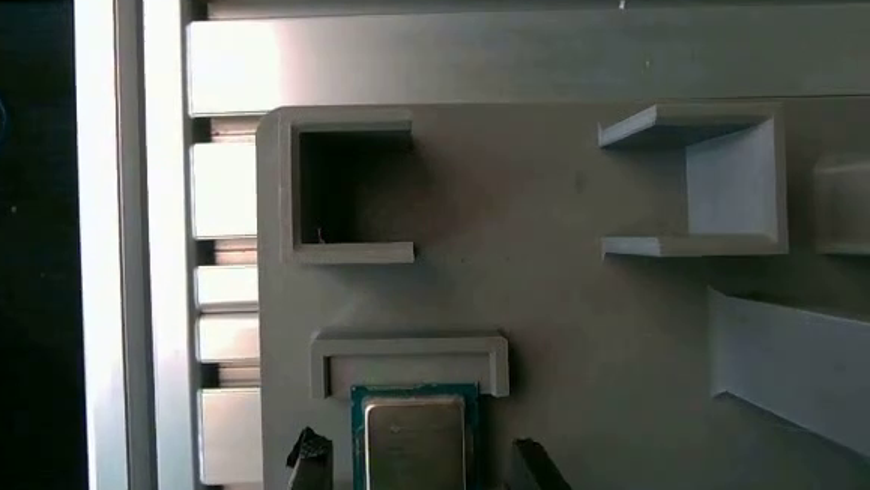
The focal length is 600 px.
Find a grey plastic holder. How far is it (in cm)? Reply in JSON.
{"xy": [728, 143], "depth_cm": 16.3}
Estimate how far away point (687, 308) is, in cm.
18.6
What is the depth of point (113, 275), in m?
0.193
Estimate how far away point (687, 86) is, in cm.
19.2
